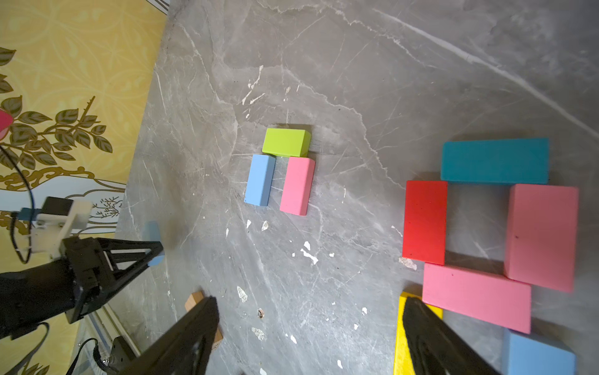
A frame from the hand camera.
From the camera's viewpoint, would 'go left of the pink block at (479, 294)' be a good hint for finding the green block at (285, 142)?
yes

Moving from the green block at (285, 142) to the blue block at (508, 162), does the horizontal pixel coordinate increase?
yes

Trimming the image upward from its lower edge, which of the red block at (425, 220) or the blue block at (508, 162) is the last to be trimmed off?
the blue block

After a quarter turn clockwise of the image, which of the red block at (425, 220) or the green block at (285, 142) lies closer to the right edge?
the green block

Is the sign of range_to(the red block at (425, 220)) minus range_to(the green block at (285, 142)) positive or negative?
negative

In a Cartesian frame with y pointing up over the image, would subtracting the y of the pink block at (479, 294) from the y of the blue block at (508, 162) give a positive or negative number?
positive

